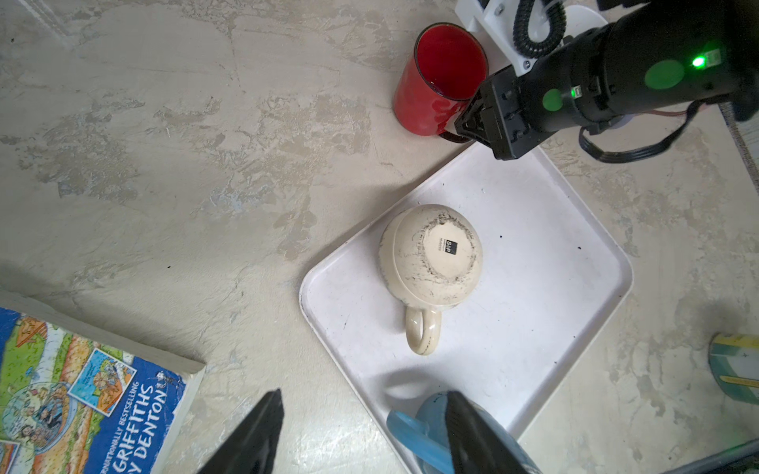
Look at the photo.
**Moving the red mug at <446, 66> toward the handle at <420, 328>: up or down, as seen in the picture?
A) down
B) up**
A) down

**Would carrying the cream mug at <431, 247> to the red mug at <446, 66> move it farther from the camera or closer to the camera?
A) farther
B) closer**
A) farther

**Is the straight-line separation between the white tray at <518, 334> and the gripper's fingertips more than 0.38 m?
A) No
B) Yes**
A) No

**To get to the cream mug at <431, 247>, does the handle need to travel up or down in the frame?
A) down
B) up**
B) up

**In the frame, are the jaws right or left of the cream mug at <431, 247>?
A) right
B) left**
B) left

